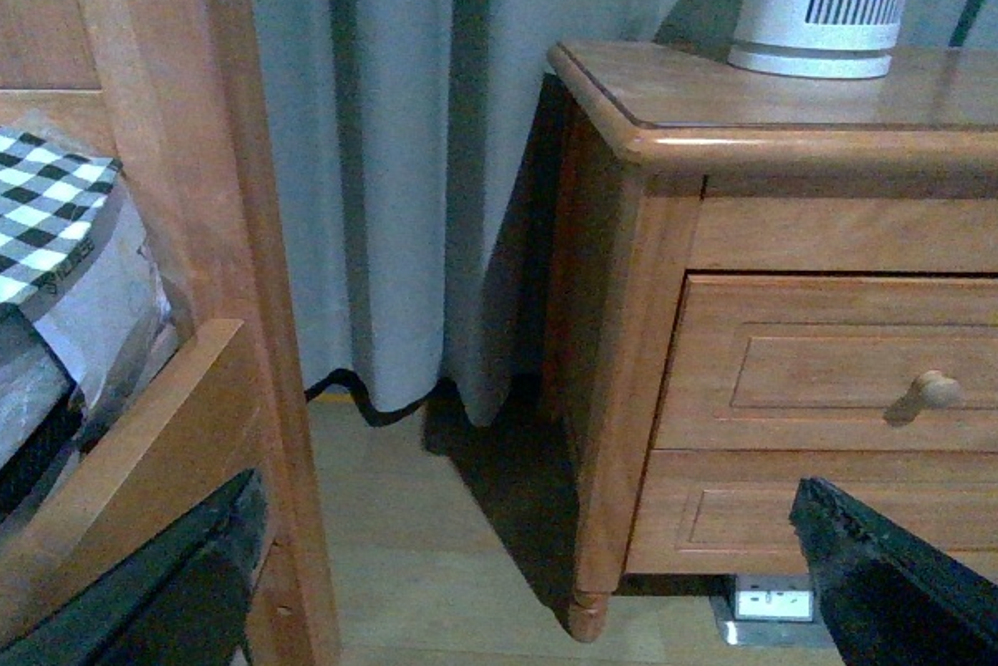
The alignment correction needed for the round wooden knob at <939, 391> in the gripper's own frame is 30.3 cm to the right and 16.5 cm down.
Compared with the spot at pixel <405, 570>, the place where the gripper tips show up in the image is higher.
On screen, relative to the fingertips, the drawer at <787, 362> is higher.
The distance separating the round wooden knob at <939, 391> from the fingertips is 44.9 cm.
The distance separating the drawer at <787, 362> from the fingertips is 39.9 cm.
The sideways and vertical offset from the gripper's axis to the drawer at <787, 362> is 20.7 cm to the right and 15.4 cm down.
